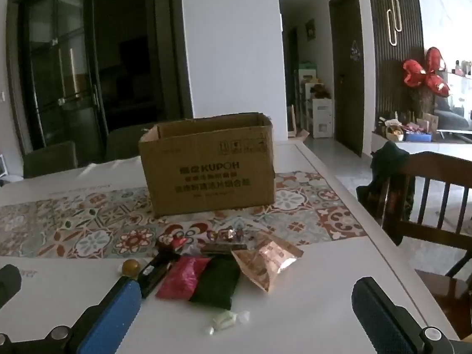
Q: I'm curious how wide the brown cardboard box seen at (211, 163) is. I need it in centimetres. Number only.
A: 22.4
Q: What distance is there between the dark green packet seen at (218, 282) and the brown cardboard box seen at (211, 163) (centimetres)? Number only.
A: 20.8
